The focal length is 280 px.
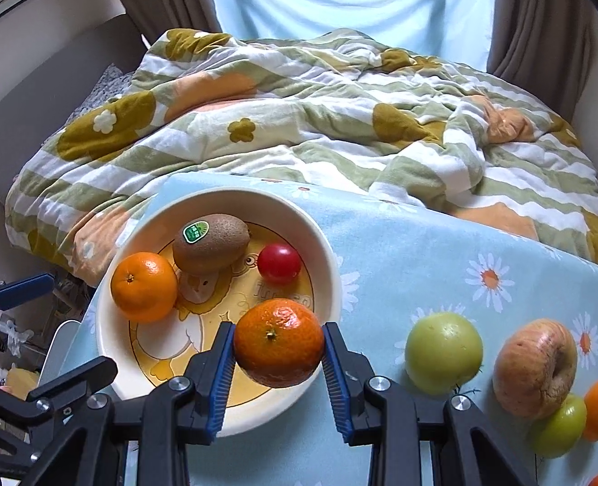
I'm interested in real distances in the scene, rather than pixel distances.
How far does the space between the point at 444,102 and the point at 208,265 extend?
76.6 centimetres

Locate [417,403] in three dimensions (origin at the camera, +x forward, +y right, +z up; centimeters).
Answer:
(6.8, 3.7, -4.7)

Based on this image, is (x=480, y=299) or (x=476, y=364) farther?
(x=480, y=299)

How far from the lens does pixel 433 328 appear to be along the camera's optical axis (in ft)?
0.492

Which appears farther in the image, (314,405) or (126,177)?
(126,177)

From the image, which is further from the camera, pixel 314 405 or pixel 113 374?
pixel 314 405

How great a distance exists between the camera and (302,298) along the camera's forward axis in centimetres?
20.7

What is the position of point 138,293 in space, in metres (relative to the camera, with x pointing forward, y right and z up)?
(0.176, -0.116, -0.035)

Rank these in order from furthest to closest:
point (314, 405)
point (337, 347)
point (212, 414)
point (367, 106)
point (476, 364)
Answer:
point (367, 106)
point (314, 405)
point (476, 364)
point (337, 347)
point (212, 414)

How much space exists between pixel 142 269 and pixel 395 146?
0.538 m

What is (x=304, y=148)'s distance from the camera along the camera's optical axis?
57.3 cm

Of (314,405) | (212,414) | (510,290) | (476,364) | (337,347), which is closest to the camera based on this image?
(212,414)

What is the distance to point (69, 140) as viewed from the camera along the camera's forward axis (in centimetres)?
57.2

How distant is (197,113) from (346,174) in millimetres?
420

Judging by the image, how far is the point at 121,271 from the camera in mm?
183

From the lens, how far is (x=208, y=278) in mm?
225

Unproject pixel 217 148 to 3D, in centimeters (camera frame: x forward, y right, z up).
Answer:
(60.8, -18.7, 22.4)

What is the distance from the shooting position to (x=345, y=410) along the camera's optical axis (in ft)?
0.218

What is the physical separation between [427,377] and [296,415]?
93mm

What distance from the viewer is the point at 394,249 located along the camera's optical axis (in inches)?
9.04

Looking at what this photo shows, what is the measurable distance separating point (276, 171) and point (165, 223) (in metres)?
0.302

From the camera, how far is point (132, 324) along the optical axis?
0.673 ft

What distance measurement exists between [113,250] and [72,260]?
0.216 m
